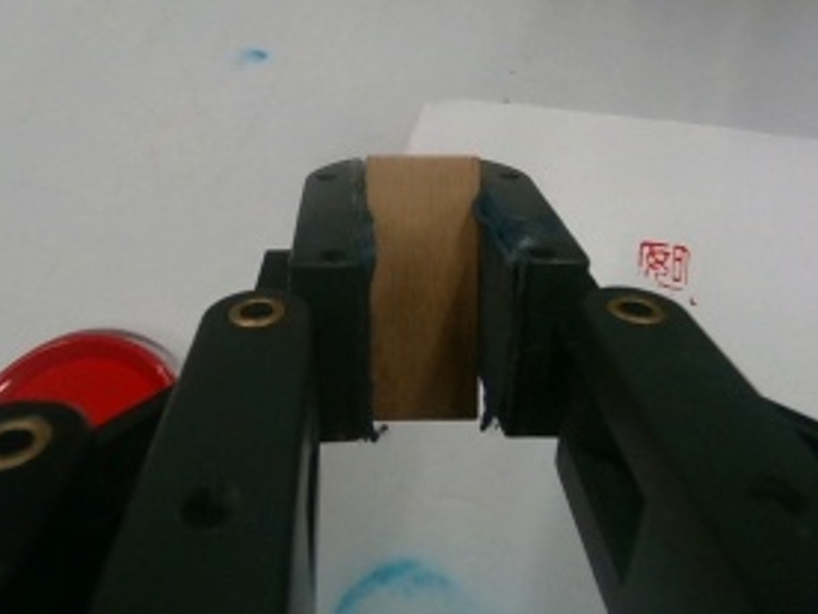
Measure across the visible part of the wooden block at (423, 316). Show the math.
Actual size ≈ 3.9 cm
Edges: (423, 158), (423, 416)
Apparent size = 416 − 158 = 258 px
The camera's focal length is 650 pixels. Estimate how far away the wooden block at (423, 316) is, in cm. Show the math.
Distance from the camera = focal length × actual size / apparent size = 650 × 3.9 / 258 = 9.8 cm
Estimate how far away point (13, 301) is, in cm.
22.0
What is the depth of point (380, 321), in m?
0.096
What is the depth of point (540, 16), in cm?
22.9
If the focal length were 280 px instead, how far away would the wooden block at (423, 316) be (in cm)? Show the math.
Distance from the camera = focal length × actual size / apparent size = 280 × 3.9 / 258 = 4.2 cm
